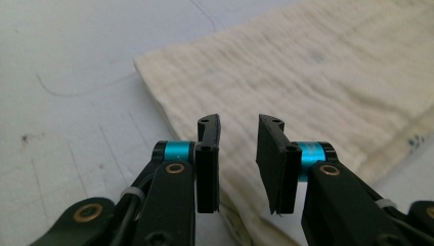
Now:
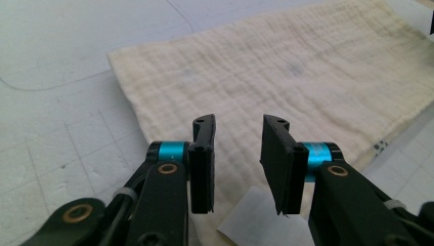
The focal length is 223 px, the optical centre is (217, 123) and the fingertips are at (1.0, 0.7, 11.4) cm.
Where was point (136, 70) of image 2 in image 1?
[161, 73]
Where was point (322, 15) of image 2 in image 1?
out of view
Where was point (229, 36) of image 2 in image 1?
[247, 30]
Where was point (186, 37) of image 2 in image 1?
[206, 37]
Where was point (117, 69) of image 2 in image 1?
[143, 72]
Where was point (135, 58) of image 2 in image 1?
[159, 61]
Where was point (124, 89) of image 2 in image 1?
[152, 91]
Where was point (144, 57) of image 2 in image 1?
[168, 60]
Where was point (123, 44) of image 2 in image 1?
[148, 46]
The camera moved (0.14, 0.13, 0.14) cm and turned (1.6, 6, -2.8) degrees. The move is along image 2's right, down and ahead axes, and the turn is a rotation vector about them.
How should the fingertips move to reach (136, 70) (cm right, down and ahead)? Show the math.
Match in image 1: (161, 73)
Lens distortion: small
Corrected for the turn = (161, 73) rotated by (-1.6, -6, 2.8) degrees = (138, 75)
Shift in y = 75 − 70 = 5 px, too small to triangulate
Depth ≈ 15.0 cm
Right of the camera = (x − centre x) × depth ÷ focal length = (136 − 217) × 15.0 ÷ 223 = -5.4 cm
Down from the camera = (y − centre y) × depth ÷ focal length = (70 − 123) × 15.0 ÷ 223 = -3.6 cm
From the fingertips = (right, down, depth) − fingertips = (-5.4, -3.6, 15.0) − (1.0, 0.7, 11.4) = (-6.4, -4.3, 3.6) cm
Between the fingers? no
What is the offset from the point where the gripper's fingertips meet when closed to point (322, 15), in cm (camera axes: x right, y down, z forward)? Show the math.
Match in image 1: out of view, so can't triangulate
Depth ≈ 22.5 cm
Right of the camera ≈ 10.8 cm
Down from the camera ≈ -10.9 cm
From the fingertips = (right, down, depth) − fingertips = (10.8, -10.9, 22.5) − (1.0, 0.7, 11.4) = (9.8, -11.6, 11.1) cm
Between the fingers? no
